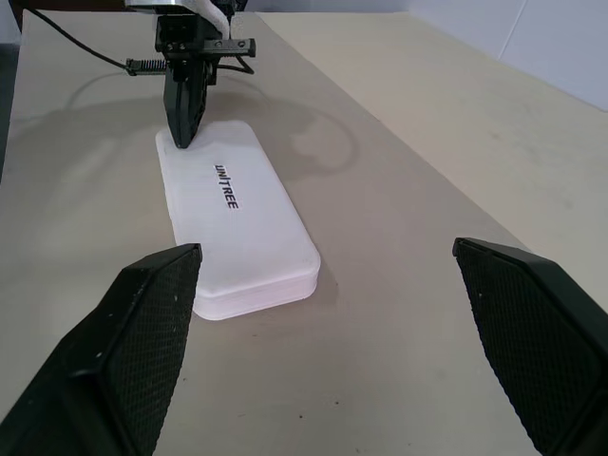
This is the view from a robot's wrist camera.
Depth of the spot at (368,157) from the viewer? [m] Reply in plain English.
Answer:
The spot at (368,157) appears at a camera distance of 0.388 m.
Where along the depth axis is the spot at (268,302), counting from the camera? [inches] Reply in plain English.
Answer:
The camera is separated from the spot at (268,302) by 9.5 in.
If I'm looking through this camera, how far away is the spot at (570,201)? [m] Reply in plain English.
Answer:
From the lens, the spot at (570,201) is about 0.385 m away.
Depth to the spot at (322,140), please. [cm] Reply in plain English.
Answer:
The z-distance from the camera to the spot at (322,140) is 40.1 cm.
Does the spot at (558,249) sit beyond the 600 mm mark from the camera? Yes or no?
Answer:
No
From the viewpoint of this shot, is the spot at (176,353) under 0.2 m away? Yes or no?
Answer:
Yes
